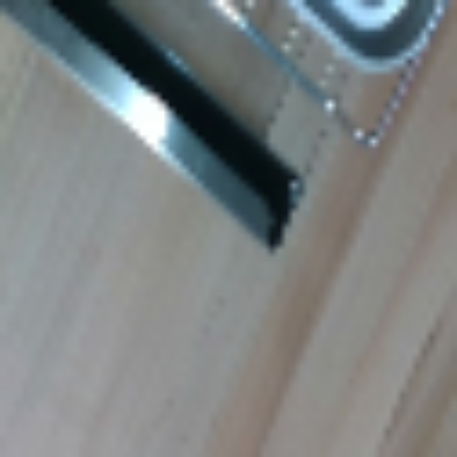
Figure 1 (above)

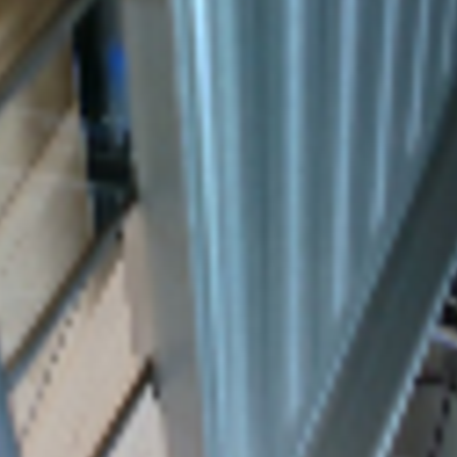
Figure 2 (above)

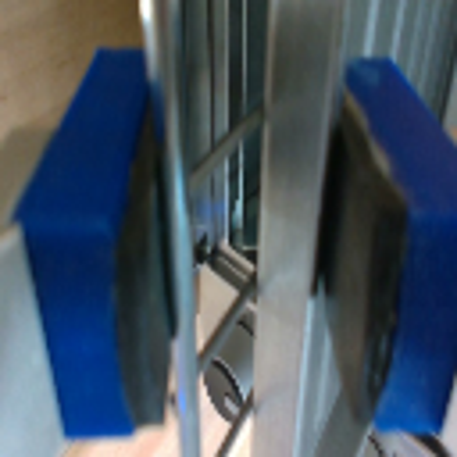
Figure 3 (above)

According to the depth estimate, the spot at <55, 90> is 17.1 cm from the camera.
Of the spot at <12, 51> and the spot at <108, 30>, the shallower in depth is the spot at <12, 51>.
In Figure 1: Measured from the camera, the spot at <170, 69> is 46.6 cm away.
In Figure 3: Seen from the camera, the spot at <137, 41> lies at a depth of 19.6 cm.
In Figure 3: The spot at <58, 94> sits 17.3 cm from the camera.
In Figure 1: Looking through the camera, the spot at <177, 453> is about 53.9 cm away.
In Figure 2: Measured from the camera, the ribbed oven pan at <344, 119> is 16.7 cm away.
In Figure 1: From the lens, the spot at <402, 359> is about 56.5 cm away.
